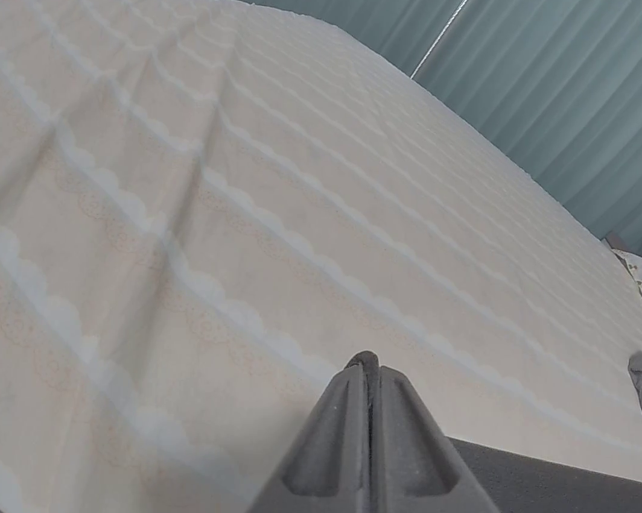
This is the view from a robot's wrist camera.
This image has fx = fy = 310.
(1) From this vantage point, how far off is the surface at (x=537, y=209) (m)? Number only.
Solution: 0.708
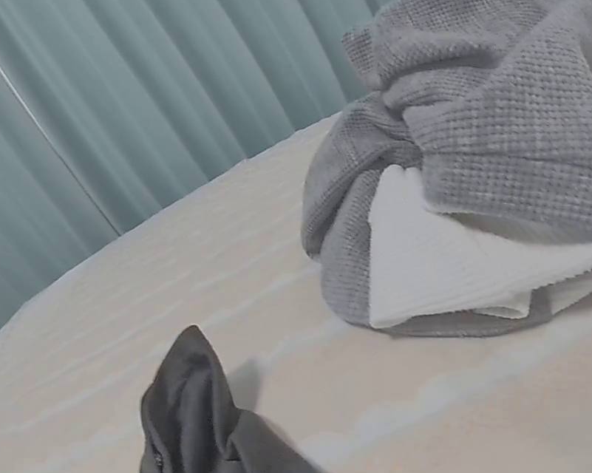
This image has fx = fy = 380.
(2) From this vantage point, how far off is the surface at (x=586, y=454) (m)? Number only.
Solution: 0.083
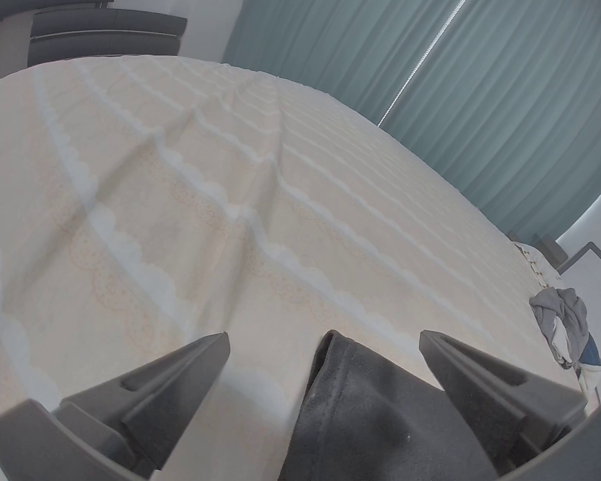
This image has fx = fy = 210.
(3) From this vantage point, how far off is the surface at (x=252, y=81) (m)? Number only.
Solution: 0.471
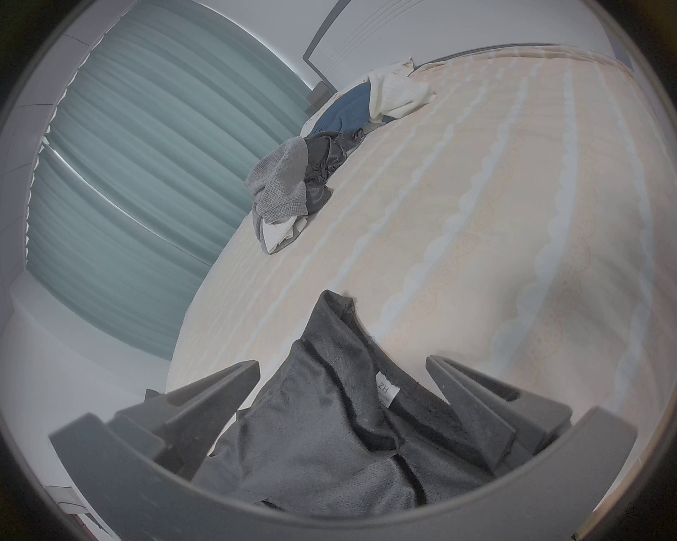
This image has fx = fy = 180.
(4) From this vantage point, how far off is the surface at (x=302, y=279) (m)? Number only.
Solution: 0.242
